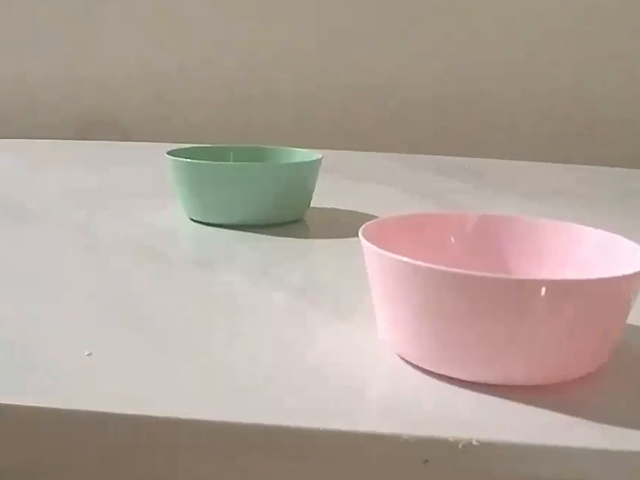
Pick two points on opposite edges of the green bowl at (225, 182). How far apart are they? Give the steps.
True size ~ 10.1 cm
Opposite edges: (174, 185), (314, 185)
Size in pixels = 314 - 174 = 140 px
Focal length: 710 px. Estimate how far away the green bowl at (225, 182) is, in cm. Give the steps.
Depth = focal length * true size / size in pixels = 710 * 10.1 / 140 = 51.2 cm
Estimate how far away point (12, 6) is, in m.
1.051
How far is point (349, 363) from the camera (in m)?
0.295
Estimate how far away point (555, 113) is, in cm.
109.3
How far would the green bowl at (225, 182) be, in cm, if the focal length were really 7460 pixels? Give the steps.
Depth = focal length * true size / size in pixels = 7460 * 10.1 / 140 = 538.2 cm
